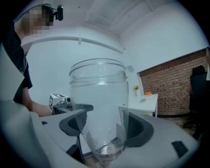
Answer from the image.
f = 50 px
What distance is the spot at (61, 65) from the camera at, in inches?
Close to 19.8 in.
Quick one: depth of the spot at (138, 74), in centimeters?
The camera is 130.9 cm from the spot at (138, 74).
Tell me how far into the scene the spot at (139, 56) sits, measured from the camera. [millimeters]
It's about 1127 mm away.
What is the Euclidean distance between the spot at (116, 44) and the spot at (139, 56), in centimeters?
76.1 cm or so.
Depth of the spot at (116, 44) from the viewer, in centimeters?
I'd estimate 122.4 cm.
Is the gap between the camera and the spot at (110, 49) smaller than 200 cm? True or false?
True
